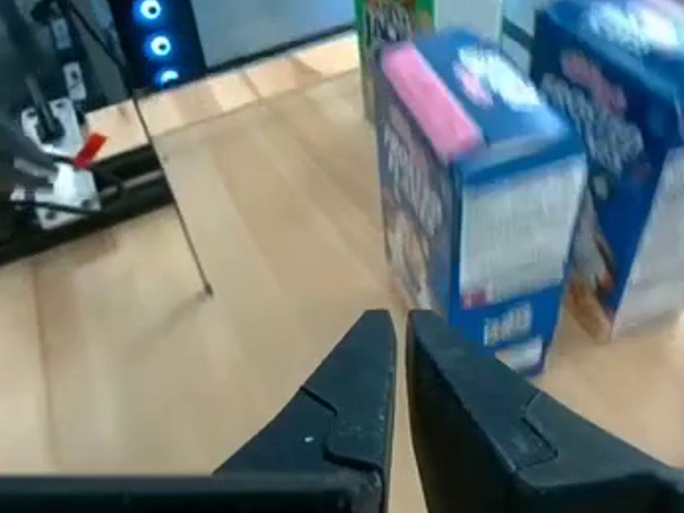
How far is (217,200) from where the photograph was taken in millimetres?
353

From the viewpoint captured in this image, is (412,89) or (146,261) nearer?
(412,89)

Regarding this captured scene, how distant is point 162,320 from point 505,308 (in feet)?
1.10

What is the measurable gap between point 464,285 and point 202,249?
0.17 m

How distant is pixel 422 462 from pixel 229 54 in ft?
7.95

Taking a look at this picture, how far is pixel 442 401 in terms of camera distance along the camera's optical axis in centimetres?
8.0

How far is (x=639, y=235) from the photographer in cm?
21.8

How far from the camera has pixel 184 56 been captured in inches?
77.09

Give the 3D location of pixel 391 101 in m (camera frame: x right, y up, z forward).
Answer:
(0.016, 0.050, 0.207)

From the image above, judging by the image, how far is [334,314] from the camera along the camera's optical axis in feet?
0.96

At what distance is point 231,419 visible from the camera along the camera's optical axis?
427 millimetres

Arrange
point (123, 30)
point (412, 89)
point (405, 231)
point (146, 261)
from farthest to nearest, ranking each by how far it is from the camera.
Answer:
point (123, 30)
point (146, 261)
point (405, 231)
point (412, 89)

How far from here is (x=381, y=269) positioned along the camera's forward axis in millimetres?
308

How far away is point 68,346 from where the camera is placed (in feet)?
1.57

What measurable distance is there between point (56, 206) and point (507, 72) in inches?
18.03

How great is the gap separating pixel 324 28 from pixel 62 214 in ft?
6.70

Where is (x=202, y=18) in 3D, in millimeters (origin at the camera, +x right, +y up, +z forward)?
(-564, 962, 2560)

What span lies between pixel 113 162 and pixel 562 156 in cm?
49.8

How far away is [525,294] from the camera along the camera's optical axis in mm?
208

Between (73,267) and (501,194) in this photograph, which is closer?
(501,194)

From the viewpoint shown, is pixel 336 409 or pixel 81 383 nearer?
pixel 336 409

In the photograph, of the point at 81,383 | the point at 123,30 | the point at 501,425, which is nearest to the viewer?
the point at 501,425

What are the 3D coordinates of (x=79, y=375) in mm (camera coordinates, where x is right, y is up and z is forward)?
(-187, -85, 461)
